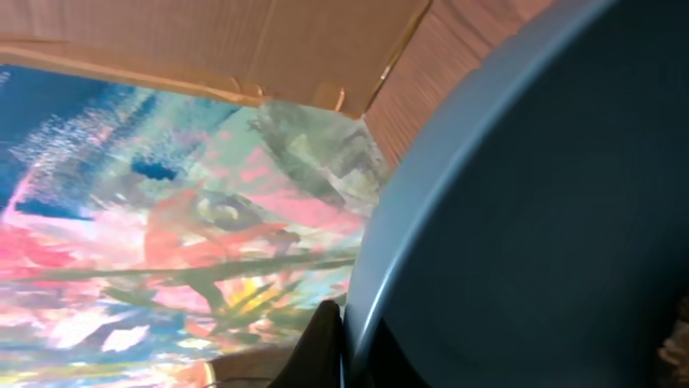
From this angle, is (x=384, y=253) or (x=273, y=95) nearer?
(x=384, y=253)

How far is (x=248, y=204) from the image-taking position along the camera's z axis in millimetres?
633

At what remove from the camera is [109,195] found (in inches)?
20.04

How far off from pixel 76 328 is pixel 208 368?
564 mm

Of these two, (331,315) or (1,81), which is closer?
(331,315)

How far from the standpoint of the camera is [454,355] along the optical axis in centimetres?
12.1

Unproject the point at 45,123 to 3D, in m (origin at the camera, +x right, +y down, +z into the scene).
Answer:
(-0.348, -0.082, 0.398)

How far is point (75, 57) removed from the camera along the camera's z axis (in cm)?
35.8

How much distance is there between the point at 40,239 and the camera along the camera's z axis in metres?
0.531

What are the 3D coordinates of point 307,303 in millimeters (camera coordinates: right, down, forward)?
(-129, 351, 1126)

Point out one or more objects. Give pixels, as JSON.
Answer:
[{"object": "plate", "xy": [538, 216]}]

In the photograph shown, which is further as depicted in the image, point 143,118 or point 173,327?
point 173,327

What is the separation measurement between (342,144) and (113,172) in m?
0.342

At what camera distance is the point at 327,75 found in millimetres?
478

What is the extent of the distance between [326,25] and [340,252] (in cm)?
61.4

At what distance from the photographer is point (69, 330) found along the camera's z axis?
767 mm

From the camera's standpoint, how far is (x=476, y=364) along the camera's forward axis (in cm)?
12.5
